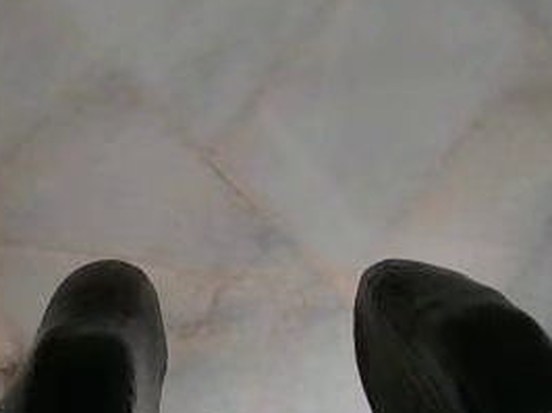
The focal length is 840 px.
- the spot at pixel <50, 121> depth (from camera): 63.9 centimetres.
- the spot at pixel <426, 297> depth (from camera): 8.5 centimetres.
- the spot at pixel <117, 32> depth (from camera): 65.3 centimetres.
- the spot at pixel <46, 100> depth (from camera): 64.0 centimetres.
- the spot at pixel <455, 179> depth (from camera): 68.4 centimetres.
- the spot at pixel <268, 164> depth (from camera): 66.3 centimetres.
